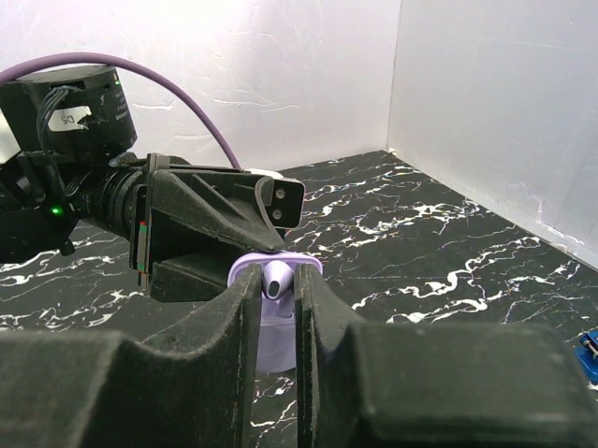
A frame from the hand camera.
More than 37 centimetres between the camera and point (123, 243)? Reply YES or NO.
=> YES
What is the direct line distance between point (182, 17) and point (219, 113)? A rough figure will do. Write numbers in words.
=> sixteen centimetres
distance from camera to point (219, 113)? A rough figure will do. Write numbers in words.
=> sixty-six centimetres
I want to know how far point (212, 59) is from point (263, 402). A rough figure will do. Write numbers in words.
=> fifty-four centimetres
